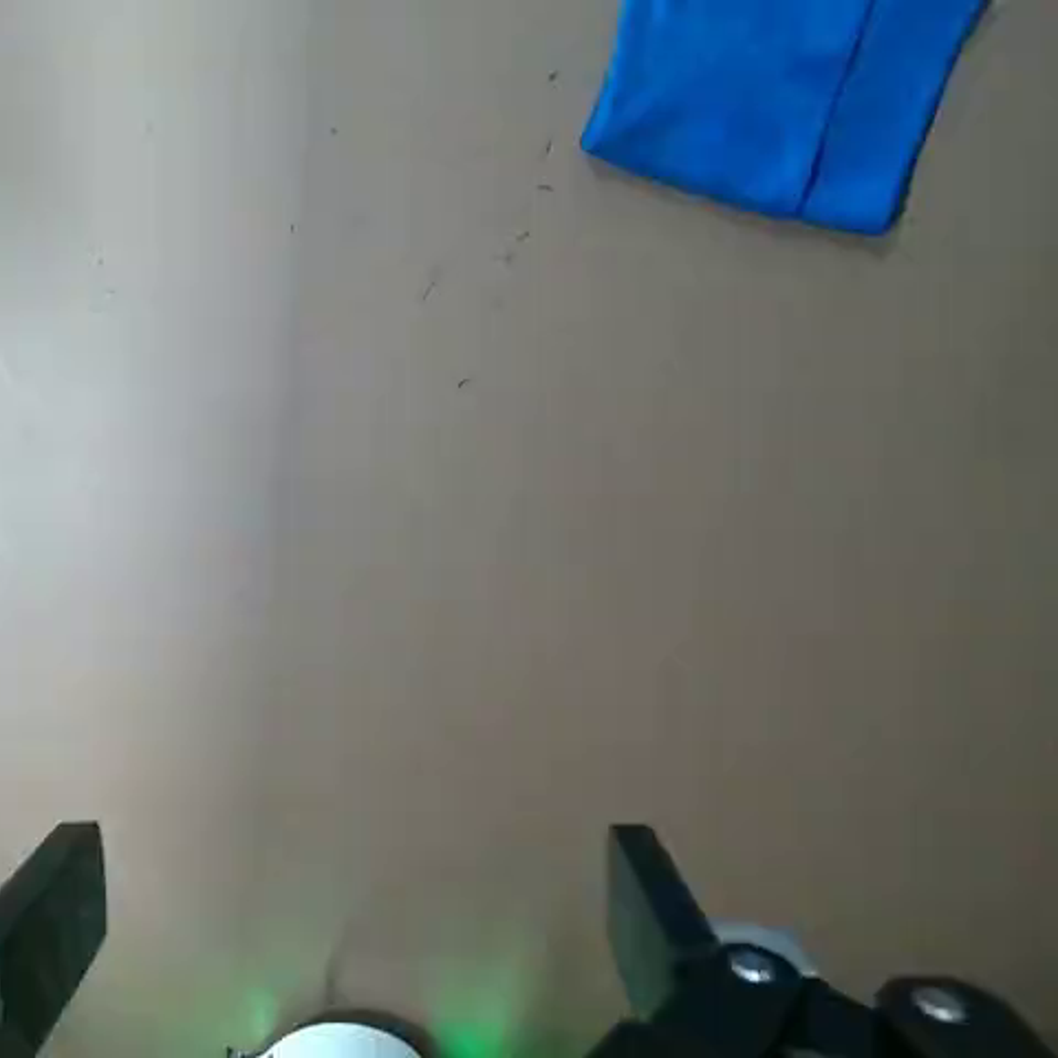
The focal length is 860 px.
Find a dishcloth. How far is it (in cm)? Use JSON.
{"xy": [785, 100], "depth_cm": 44.0}
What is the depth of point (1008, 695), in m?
0.547
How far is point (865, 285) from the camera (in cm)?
47.5
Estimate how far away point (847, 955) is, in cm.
61.9
